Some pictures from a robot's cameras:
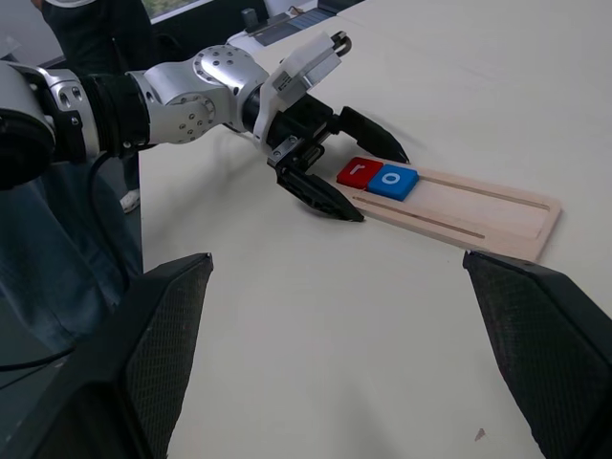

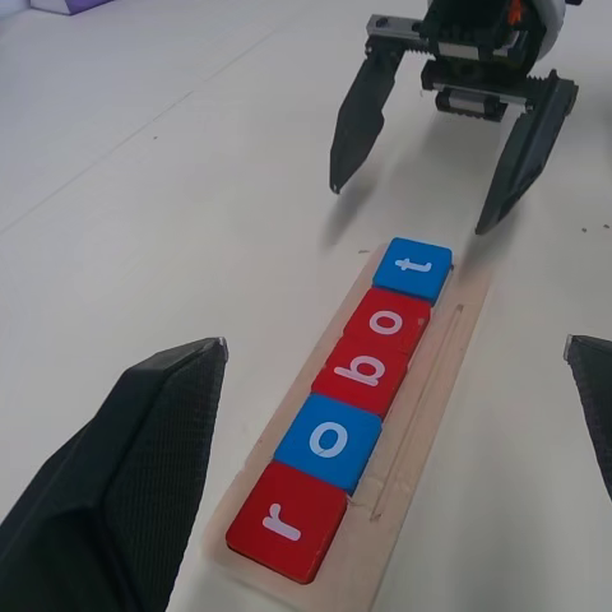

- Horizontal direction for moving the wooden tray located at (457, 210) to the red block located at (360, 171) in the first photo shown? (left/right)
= left
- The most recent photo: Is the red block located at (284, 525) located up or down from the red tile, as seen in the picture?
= down
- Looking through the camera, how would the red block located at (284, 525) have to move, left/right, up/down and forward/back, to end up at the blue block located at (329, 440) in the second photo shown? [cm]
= 1.3 to the right; 2.3 up; 2.0 forward
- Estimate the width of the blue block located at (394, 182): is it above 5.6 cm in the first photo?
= no
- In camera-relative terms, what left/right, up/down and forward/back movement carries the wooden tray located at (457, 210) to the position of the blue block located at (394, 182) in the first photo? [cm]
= 3.8 to the left; 2.4 up; 2.9 forward
